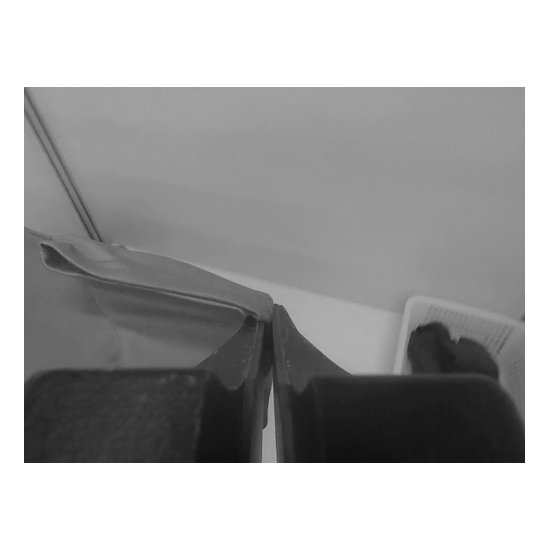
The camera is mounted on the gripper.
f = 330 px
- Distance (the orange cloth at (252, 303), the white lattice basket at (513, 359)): 77 centimeters
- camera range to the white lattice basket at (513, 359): 69 centimeters
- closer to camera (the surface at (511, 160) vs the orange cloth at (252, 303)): the orange cloth at (252, 303)
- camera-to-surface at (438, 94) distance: 50 centimeters
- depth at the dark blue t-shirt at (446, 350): 65 centimeters
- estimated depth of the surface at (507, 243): 61 centimeters
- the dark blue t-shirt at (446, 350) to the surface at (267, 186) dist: 50 centimeters
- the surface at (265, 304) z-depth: 13 centimeters
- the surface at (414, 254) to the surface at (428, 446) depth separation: 67 centimeters
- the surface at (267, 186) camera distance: 72 centimeters
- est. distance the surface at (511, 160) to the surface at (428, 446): 65 centimeters
